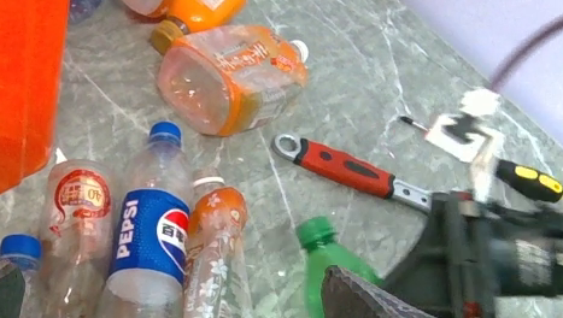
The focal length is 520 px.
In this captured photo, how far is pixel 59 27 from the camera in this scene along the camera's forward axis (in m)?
0.345

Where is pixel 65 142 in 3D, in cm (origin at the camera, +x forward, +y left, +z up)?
(47.3, 20.5, 1.6)

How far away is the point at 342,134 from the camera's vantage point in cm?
62.1

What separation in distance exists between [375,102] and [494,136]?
300 millimetres

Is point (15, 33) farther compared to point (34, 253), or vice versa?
point (34, 253)

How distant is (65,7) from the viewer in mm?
341

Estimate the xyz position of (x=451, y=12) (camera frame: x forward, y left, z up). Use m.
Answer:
(0.879, -0.254, 0.221)

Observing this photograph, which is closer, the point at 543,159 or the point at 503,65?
the point at 543,159

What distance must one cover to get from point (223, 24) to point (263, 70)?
8.5 centimetres

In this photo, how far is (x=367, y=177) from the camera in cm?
56.7

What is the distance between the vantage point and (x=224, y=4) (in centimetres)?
59.7

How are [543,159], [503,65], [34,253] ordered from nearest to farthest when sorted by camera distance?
1. [34,253]
2. [543,159]
3. [503,65]

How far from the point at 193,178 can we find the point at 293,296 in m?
0.137

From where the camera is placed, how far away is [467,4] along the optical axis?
858 millimetres

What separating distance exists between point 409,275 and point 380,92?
36.8cm

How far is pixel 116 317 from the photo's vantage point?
33.6cm

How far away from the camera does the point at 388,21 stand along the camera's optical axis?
81.8cm

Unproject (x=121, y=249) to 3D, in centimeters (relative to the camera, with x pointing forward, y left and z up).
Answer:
(37.5, 12.0, -6.8)

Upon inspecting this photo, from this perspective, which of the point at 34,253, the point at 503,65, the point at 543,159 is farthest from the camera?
the point at 503,65

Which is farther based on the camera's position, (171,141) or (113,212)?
(171,141)

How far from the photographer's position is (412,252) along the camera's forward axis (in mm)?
372

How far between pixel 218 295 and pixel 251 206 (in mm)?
149

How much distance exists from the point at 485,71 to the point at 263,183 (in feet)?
1.609
